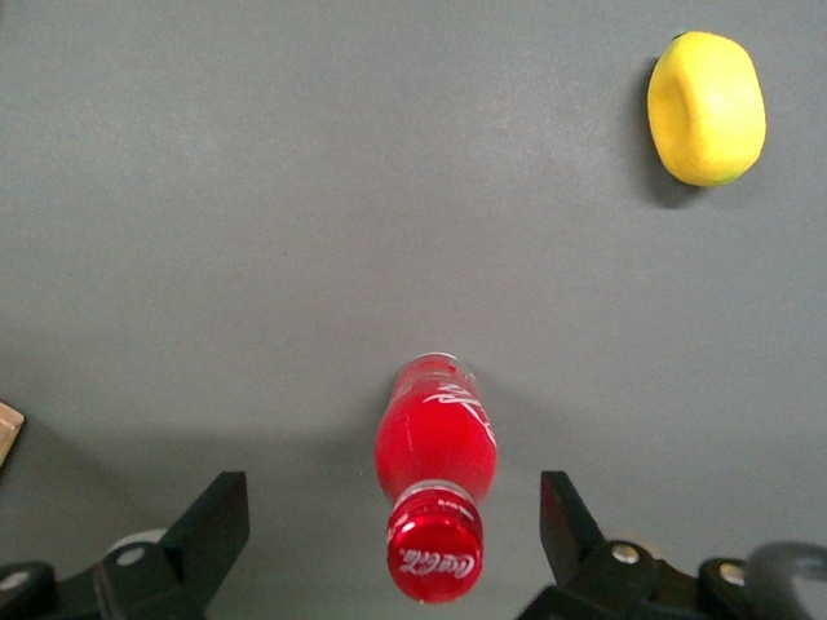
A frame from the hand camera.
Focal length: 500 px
distance gripper fingertips→the coke bottle at (437, 470)? Roughly 3 centimeters.
